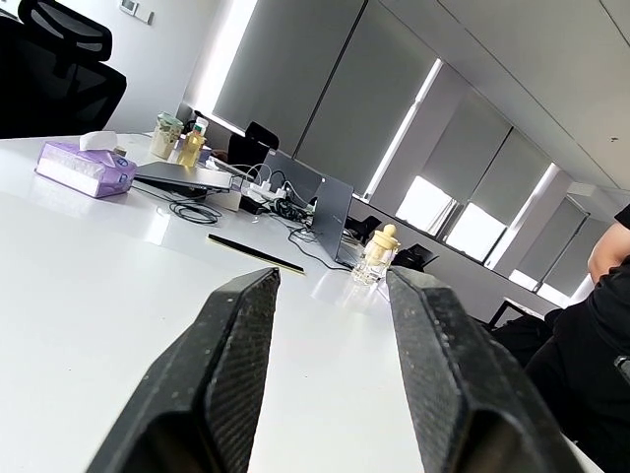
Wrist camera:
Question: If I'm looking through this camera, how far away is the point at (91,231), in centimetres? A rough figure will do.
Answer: 40 centimetres

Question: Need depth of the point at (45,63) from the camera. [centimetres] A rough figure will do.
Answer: 119 centimetres

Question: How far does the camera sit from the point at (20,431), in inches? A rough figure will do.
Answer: 7 inches

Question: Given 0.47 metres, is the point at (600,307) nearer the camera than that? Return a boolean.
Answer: false

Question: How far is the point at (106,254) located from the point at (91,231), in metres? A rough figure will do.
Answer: 0.06 metres

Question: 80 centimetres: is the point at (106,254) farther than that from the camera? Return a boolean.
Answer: false

